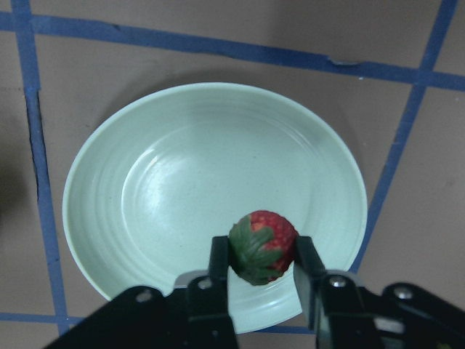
- I'd like the distance from the camera to the plate seen at (182, 160). Answer in cm. Tell me briefly.
- Somewhere near 21.9 cm.
- Would you say the plate seen at (182, 160) is left or right of the gripper? Tell me briefly.
- My answer: left.
- Looking at this wrist-camera photo, should the end effector go up or down to be pointed right at the plate seen at (182, 160)? Tell me briefly.
- Up, in the camera frame.
